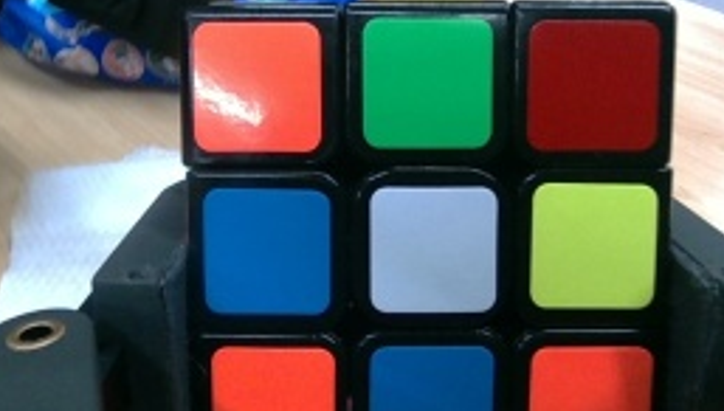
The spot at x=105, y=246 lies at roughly 0.230 m from the camera.
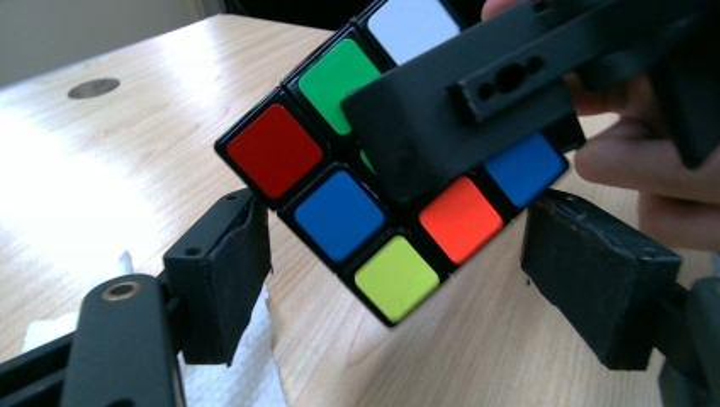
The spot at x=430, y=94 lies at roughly 0.085 m from the camera.
